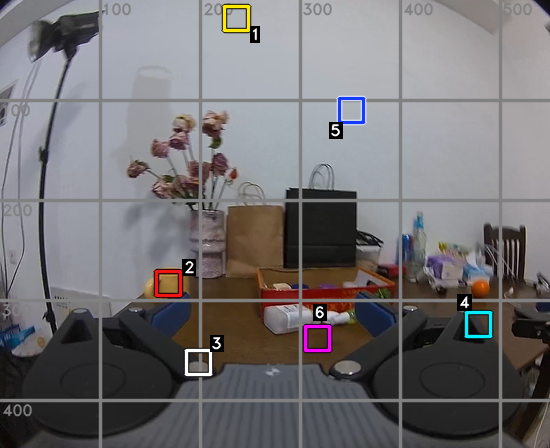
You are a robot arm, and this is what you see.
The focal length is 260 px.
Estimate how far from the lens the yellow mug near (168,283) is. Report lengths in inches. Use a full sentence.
The yellow mug near (168,283) sits 23.0 inches from the camera.
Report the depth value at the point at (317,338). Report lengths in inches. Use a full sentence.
The estimated depth of the point at (317,338) from the camera is 17.8 inches.
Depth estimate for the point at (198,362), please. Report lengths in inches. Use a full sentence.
The point at (198,362) lies at roughly 2.4 inches from the camera.
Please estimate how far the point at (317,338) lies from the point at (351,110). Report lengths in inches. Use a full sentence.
The point at (351,110) lies at a distance from the point at (317,338) of about 36.6 inches.
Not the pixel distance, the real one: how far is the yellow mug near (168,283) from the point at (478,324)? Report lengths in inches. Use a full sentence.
In the real scene, the yellow mug near (168,283) and the point at (478,324) are separated by 24.6 inches, point to point.
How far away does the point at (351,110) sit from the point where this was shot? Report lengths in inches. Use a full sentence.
Looking through the camera, the point at (351,110) is about 38.8 inches away.
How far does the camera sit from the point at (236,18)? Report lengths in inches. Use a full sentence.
The depth at the point at (236,18) is 36.6 inches.
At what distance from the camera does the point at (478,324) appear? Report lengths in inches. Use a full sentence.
The distance from the camera to the point at (478,324) is 2.6 inches.
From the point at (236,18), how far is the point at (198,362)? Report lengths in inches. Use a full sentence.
Measured point to point, the point at (236,18) and the point at (198,362) are 54.5 inches apart.
